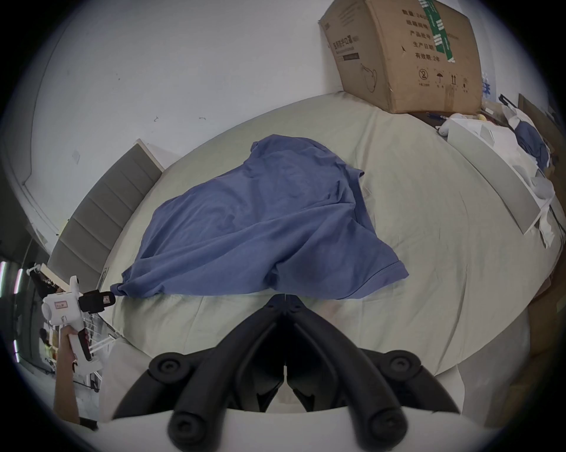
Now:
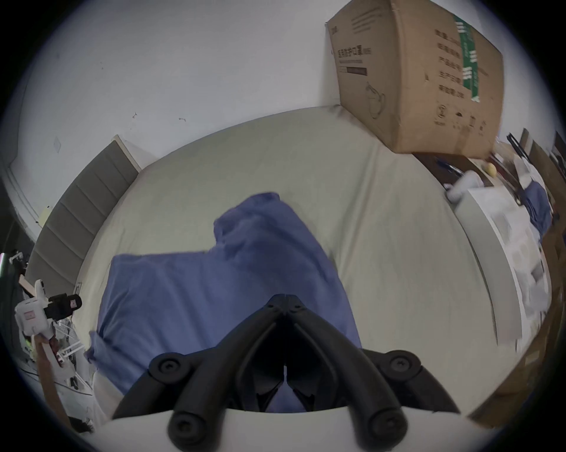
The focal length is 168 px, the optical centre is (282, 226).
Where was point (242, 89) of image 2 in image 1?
[255, 86]
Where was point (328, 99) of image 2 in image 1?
[332, 86]
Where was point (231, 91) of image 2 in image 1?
[245, 89]
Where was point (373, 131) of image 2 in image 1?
[373, 103]
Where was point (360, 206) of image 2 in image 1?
[368, 142]
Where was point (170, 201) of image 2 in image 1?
[204, 173]
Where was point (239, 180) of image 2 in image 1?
hidden
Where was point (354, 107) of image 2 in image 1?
[354, 89]
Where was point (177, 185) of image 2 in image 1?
[208, 164]
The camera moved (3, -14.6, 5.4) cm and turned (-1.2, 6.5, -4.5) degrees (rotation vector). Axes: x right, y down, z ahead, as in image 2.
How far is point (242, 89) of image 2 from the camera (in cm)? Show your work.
Match in image 1: (255, 86)
Lens distortion: too large to triangulate
Depth by eye ≈ 69.0 cm
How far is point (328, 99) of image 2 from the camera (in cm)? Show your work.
Match in image 1: (332, 86)
Lens distortion: too large to triangulate
Depth by eye ≈ 73.4 cm
